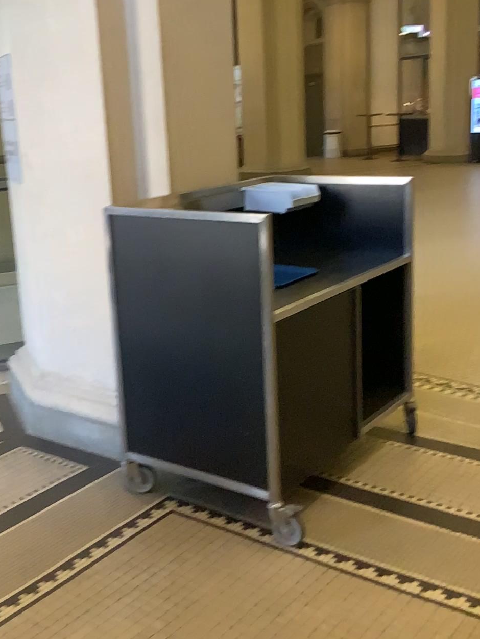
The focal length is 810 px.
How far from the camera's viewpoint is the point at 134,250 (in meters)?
3.02

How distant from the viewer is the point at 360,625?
2.51 meters

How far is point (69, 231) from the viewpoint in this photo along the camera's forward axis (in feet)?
12.2

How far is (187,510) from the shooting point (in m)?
3.21

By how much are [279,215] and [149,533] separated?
156 cm

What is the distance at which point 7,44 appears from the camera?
3658 millimetres

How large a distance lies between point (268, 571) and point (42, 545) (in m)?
0.84

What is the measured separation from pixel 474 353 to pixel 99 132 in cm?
262

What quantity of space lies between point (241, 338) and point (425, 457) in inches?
47.5

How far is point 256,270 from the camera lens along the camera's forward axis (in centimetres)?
275

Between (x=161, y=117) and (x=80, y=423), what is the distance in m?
1.47

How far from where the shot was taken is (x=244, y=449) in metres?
2.98

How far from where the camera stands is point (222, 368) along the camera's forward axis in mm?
2955

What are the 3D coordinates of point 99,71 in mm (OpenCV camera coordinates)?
(-600, -1063, 3418)

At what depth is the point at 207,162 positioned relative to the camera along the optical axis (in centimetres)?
379

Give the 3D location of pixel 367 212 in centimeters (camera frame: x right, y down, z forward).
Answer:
(60, -50, 379)

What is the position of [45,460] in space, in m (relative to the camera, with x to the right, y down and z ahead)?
(-0.88, 0.64, 3.73)
